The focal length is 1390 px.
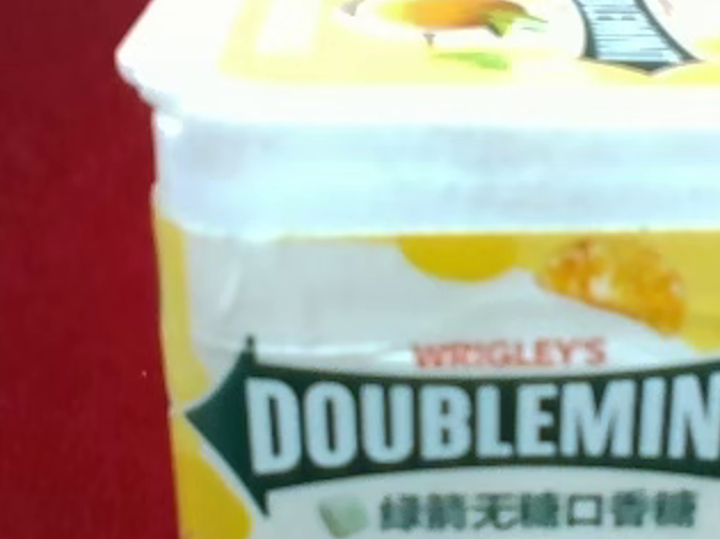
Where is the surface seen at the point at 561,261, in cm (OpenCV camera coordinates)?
(1.1, 0.0, 7.3)

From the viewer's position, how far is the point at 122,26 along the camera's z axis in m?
0.46

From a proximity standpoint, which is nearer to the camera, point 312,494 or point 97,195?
point 312,494

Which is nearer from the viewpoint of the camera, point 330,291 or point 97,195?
point 330,291

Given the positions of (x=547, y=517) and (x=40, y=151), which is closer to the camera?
(x=547, y=517)

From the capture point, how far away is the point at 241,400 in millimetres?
77

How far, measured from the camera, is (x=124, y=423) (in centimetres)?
39.7

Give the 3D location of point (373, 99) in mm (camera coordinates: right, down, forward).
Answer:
(1, -9, 72)

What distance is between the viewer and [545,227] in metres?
0.07

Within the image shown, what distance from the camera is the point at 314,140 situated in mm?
72

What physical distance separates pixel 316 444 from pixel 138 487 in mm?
319

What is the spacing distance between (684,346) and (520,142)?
0.57 inches

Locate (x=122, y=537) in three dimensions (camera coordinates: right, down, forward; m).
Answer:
(-0.065, 0.073, 0.380)

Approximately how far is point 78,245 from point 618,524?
36.3 centimetres

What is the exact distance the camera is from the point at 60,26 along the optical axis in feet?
1.53

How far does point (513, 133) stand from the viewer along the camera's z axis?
0.235ft

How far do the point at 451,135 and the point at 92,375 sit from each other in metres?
0.34

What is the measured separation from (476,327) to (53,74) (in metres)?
0.40

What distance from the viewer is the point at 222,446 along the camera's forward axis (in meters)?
0.08

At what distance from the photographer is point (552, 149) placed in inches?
2.83
